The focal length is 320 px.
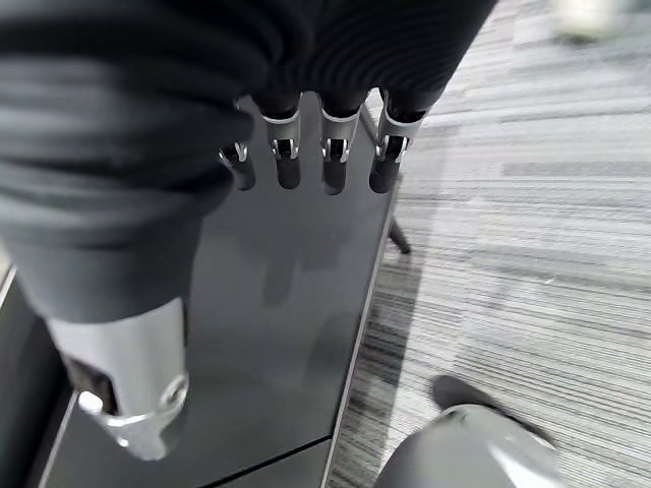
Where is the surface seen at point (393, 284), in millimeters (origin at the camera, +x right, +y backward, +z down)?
(172, -658, 49)

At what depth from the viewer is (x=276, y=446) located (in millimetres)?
298

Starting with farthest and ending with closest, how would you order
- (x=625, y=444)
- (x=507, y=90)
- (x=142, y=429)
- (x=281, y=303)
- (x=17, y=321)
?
1. (x=507, y=90)
2. (x=625, y=444)
3. (x=281, y=303)
4. (x=17, y=321)
5. (x=142, y=429)

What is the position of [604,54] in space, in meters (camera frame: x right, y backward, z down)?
(0.563, -0.594, -0.394)

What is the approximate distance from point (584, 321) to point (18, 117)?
65.2 centimetres

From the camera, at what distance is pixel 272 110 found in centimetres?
13.8

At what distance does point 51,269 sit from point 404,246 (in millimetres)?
631

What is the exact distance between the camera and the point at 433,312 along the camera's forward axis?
1.972ft

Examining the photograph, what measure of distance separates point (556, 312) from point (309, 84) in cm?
59.7

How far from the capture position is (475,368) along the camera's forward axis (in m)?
0.539

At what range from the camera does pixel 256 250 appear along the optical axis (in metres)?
0.241

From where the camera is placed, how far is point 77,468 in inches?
6.07

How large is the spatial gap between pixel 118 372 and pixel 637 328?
0.650 meters

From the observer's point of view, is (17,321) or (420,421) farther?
(420,421)

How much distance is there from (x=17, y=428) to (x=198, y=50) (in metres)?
0.168

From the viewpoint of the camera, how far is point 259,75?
2.68 inches

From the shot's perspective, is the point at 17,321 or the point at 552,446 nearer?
the point at 17,321

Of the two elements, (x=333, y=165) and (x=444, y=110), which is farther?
(x=444, y=110)

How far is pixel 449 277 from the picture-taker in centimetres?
60.9

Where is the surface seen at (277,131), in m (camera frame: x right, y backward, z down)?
(-0.015, -0.149, -0.060)

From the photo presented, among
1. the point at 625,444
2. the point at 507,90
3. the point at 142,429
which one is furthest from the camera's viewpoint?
the point at 507,90

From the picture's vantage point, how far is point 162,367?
70 millimetres

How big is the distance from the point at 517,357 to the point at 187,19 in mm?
616
